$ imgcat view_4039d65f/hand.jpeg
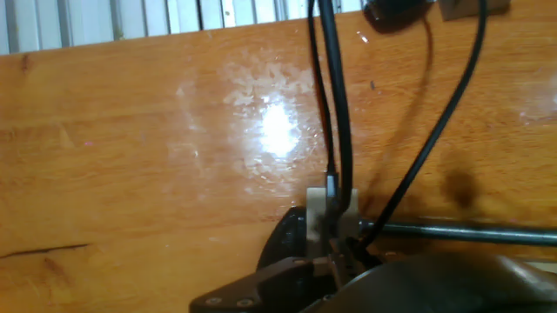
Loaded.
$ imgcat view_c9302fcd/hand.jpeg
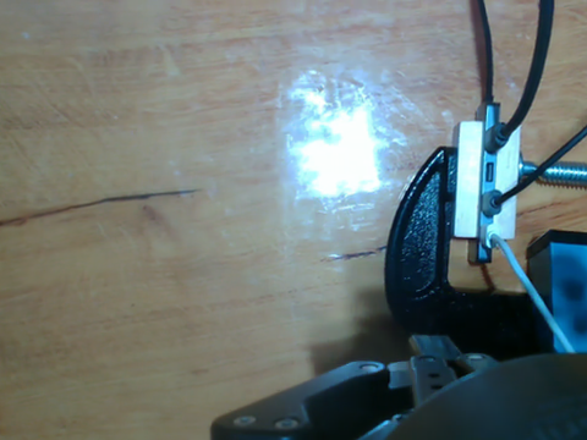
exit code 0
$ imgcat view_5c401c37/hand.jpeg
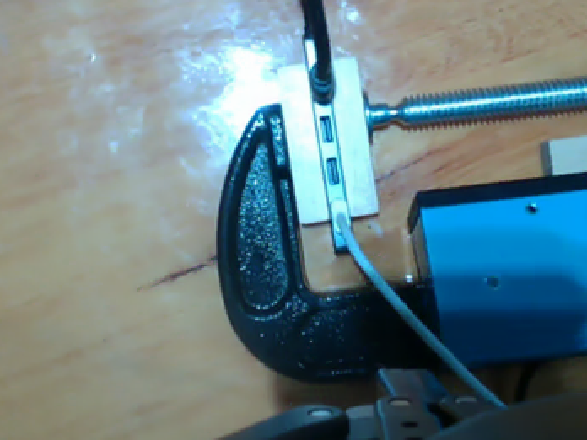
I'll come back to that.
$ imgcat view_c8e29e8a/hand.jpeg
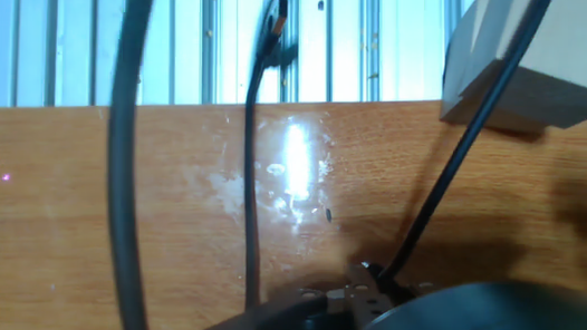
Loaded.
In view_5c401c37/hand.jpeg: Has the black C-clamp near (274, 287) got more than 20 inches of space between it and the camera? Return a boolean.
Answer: False
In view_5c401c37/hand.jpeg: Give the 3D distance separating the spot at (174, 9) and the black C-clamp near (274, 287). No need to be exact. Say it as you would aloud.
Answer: Six inches
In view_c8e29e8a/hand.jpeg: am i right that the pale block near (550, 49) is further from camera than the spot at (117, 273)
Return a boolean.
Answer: True
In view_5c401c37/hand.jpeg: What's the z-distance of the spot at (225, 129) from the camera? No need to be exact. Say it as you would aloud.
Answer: Fifteen inches
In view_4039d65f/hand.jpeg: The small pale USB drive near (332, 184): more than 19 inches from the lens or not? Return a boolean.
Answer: False
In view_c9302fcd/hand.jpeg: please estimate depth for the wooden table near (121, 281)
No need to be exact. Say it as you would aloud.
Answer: Sixteen inches
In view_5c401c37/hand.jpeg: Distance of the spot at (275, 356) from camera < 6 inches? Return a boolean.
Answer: False
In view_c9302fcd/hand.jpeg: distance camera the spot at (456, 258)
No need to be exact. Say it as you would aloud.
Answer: Fifteen inches
